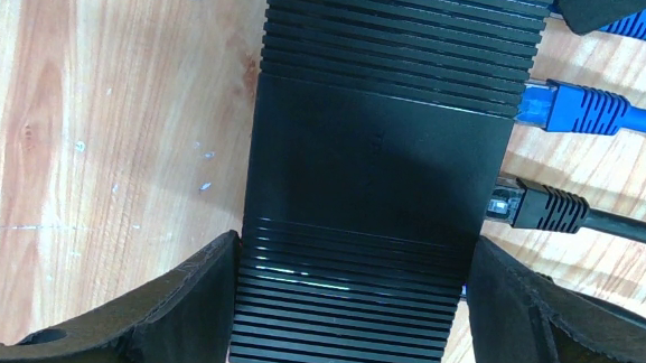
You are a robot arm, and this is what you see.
> In a left-right flipped copy of this picture, which side would the black plug at [542, 207] be on relative to the black ribbed switch, right or left?
A) right
B) left
B
> Is it untrue that the blue plug at [574, 109] is not left of the black ribbed switch?
A) no
B) yes
A
> To back away from the black plug at [542, 207], should the gripper move toward the left or right side of the image?
A) right
B) left
B
> In OpenGL-style texture coordinates with v = 0 at the bottom of the image, which has the greater v, the black plug at [542, 207] or the blue plug at [574, 109]?
A) the blue plug
B) the black plug
A
> To close up the packing gap between the gripper and the blue plug at [574, 109], which direction should the blue plug at [574, 109] be pushed, as seen from the camera, right or left?
A) left
B) right
A
